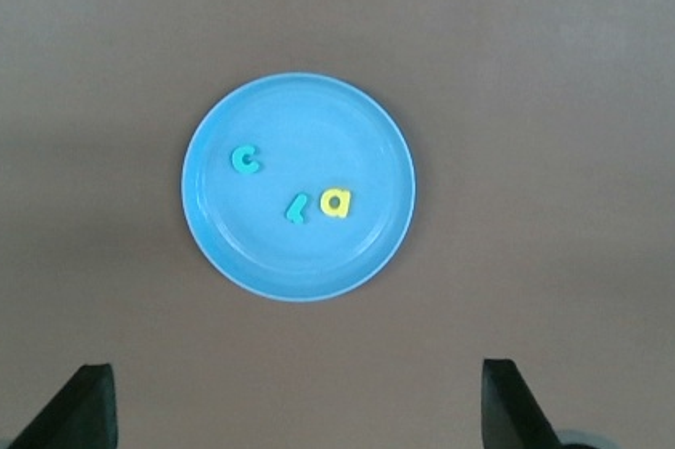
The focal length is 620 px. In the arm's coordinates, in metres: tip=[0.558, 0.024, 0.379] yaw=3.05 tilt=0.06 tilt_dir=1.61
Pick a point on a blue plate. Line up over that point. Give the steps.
Blue plate: pixel (299, 173)
Where the gripper would land: (326, 147)
Offset right in the image ≈ -0.024 m
Offset up in the image ≈ -0.023 m
Image right, in the arm's axes = (cos(yaw), sin(yaw)) = (cos(3.05), sin(3.05)) = (-0.996, 0.091)
Image up, in the arm's axes = (-sin(yaw), cos(yaw)) = (-0.091, -0.996)
Move = offset right × image right + offset up × image up = -0.024 × (-0.996, 0.091) + (-0.023) × (-0.091, -0.996) = (0.026, 0.021) m
Goal = tip + move = (0.558, 0.024) + (0.026, 0.021) = (0.584, 0.045) m
Length of the move = √(0.026² + 0.021²) = 0.033 m
Already lined up (within 0.02 m)? 0.033 ≥ 0.02, so no
